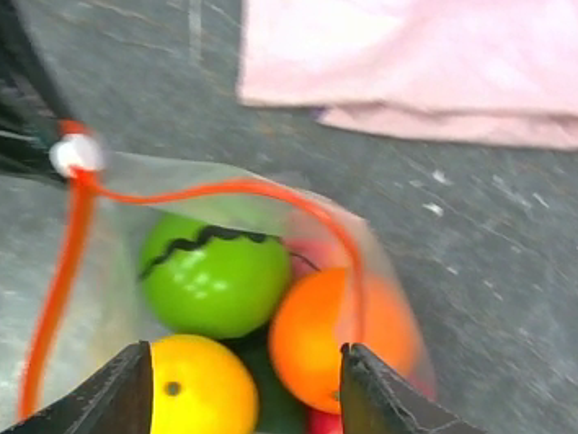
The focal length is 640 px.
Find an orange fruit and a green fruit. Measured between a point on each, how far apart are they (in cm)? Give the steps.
Orange fruit: at (306, 343), depth ≈ 32.6 cm
Green fruit: at (214, 281), depth ≈ 33.4 cm
Difference across the image ≈ 5.7 cm
Depth difference = 33.4 - 32.6 = 0.8 cm
Total distance = √(difference across the image² + depth difference²) = √(5.7² + 0.8²) = 5.8 cm
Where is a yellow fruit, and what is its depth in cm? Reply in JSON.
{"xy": [204, 407], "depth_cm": 29.4}
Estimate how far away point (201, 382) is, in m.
0.297
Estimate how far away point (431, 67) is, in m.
0.447
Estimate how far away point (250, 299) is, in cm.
34.2
